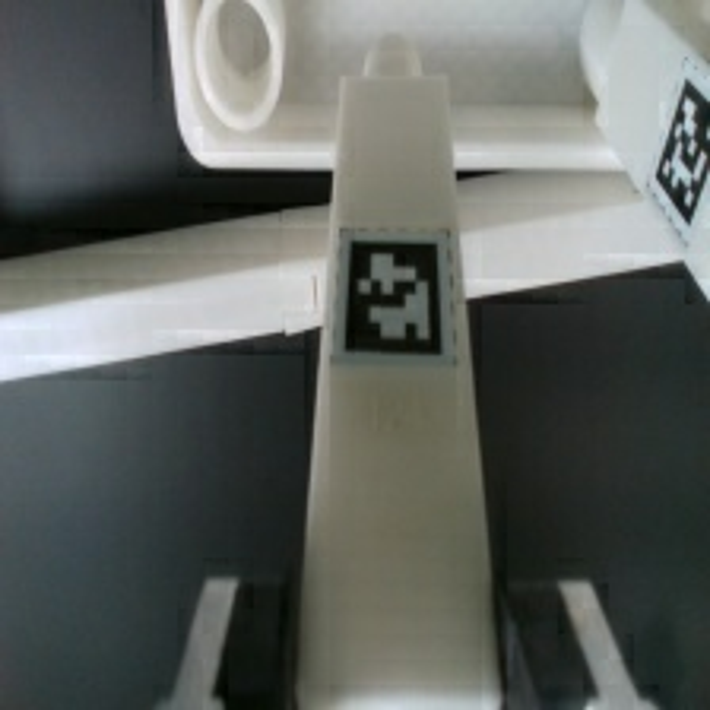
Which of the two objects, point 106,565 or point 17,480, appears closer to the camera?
point 17,480

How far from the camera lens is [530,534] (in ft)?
1.098

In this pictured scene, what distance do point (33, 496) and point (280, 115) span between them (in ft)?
0.675

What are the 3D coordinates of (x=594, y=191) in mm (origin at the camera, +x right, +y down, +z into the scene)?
(107, -40, 229)

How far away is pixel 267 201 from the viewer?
0.243m

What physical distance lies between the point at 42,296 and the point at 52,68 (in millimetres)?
57

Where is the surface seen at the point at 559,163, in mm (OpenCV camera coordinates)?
(88, -46, 221)

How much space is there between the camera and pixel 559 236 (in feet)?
0.757

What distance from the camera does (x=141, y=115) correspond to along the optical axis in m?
0.226

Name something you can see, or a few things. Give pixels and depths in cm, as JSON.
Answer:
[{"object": "round corner socket", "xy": [239, 39], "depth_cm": 21.4}]

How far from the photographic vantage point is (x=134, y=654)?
1.143ft

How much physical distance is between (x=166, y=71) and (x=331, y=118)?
7.3cm

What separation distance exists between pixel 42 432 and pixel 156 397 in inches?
2.60

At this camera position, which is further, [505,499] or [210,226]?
[505,499]

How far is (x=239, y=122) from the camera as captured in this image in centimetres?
20.3

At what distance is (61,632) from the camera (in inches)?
13.26

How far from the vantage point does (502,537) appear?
1.094 feet
